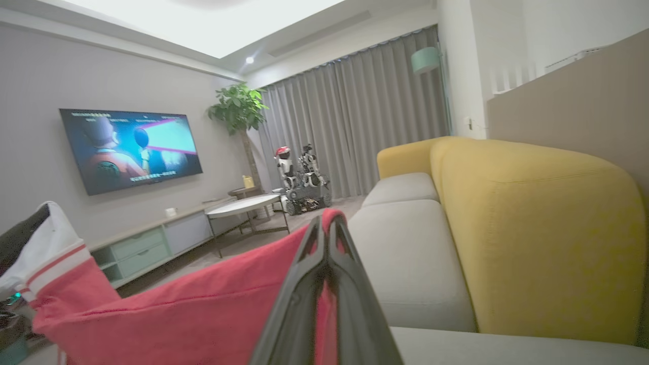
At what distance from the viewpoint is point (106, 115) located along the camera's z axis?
217.1 cm

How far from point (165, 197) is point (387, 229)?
98.98 inches

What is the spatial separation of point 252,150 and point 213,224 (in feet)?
5.162

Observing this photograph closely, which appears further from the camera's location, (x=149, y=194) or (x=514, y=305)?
(x=149, y=194)

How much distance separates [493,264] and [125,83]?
3318 millimetres

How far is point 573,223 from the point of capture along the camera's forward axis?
467 millimetres

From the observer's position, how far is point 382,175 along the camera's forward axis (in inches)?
120.15

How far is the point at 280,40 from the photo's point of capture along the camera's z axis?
3.364 metres

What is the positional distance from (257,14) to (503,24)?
248.6 centimetres

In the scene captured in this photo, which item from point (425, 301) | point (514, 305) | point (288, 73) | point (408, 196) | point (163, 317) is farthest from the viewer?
point (288, 73)

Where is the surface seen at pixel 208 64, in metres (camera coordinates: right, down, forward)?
(-1.639, -1.942, 3.449)

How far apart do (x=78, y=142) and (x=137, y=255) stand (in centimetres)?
104.5

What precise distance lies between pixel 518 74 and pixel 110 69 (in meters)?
3.383

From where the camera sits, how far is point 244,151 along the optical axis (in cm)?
400.1

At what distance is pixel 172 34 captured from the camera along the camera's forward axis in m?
2.677

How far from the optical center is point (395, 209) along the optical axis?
150.8 centimetres

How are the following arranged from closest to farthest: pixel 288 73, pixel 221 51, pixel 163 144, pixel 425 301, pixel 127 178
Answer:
1. pixel 425 301
2. pixel 127 178
3. pixel 163 144
4. pixel 221 51
5. pixel 288 73

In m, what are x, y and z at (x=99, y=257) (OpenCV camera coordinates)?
(-1.742, 0.424, 1.867)

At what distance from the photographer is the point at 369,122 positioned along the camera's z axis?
3.739 metres

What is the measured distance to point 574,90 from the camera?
25.54 inches

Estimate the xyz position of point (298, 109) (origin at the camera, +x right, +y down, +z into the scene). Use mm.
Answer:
(-429, -1516, 4063)

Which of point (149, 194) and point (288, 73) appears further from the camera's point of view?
point (288, 73)

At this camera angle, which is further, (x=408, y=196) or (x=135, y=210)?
(x=135, y=210)
